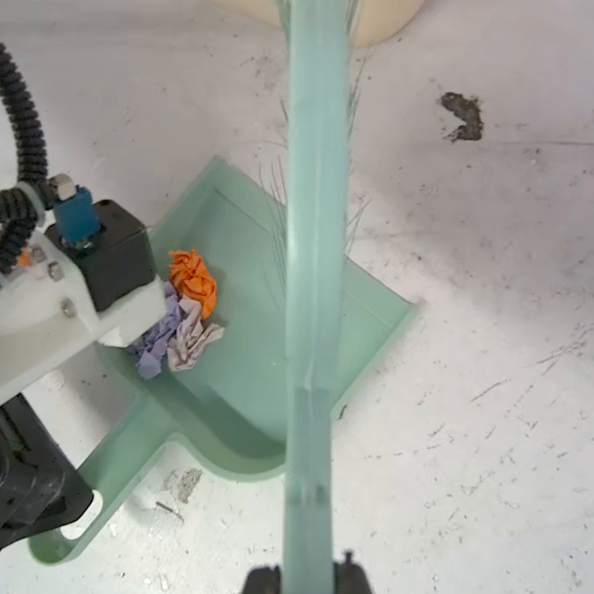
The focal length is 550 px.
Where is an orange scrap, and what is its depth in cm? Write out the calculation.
Position in the image: (193, 282)
Edges: (175, 251), (211, 312)
Span in the image = √((211 − 175)² + (312 − 251)²) = 71 px
Real span ≈ 3.9 cm
Distance = focal length × real span / span in the image = 550 × 3.9 / 71 = 30.2 cm
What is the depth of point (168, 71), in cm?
35.4
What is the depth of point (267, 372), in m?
0.30
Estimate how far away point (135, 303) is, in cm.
22.4
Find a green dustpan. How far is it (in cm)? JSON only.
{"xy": [215, 407], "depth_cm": 30.3}
